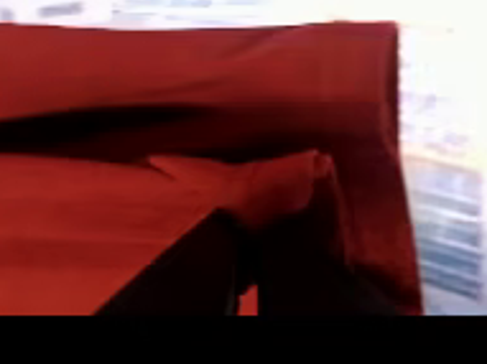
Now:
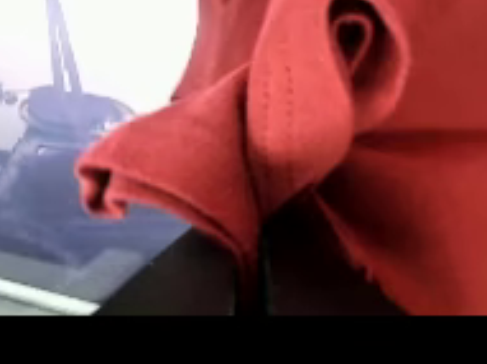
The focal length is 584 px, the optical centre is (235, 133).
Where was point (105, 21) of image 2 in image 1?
out of view
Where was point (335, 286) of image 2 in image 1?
on the gripper
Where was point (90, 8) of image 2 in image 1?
out of view
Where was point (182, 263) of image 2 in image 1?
on the gripper
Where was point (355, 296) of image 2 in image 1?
on the gripper
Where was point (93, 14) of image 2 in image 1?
out of view
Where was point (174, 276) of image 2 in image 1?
on the gripper
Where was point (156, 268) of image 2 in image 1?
on the gripper
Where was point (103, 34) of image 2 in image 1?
out of view
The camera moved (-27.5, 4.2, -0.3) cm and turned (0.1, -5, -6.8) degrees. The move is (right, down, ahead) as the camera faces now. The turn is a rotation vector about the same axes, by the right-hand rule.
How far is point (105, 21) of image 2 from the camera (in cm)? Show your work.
Same point in image 1: out of view, so can't triangulate
Depth by eye ~ 41.9 cm
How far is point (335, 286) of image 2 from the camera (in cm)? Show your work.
Same point in image 1: it moves with the camera, so can't triangulate
Depth by eye ~ 13.5 cm
